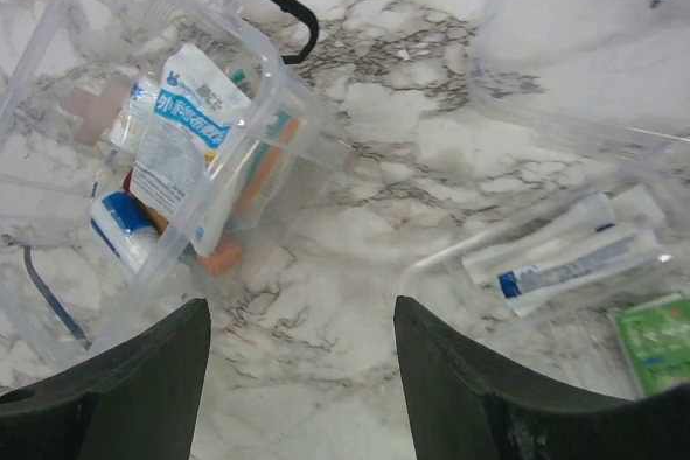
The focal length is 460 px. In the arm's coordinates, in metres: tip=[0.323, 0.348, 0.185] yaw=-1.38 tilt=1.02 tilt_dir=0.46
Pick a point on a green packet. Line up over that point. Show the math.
Green packet: at (655, 328)
Spot straight below the gripper: (413, 298)
Error right in the picture ≈ 0.128 m
Error up in the picture ≈ -0.016 m
Picture right, in the arm's axes = (cos(yaw), sin(yaw)) = (cos(-1.38), sin(-1.38)) = (0.190, -0.982)
Picture up, in the arm's axes = (-sin(yaw), cos(yaw)) = (0.982, 0.190)
Move = error right · picture right + error up · picture up = 0.128 · (0.190, -0.982) + (-0.016) · (0.982, 0.190) = (0.009, -0.129) m
New position = tip + move = (0.323, 0.348) + (0.009, -0.129) = (0.332, 0.219) m
Length of the move = √(0.009² + (-0.129)²) = 0.129 m
Lined up already (within 0.02 m)? 0.129 ≥ 0.02, so no
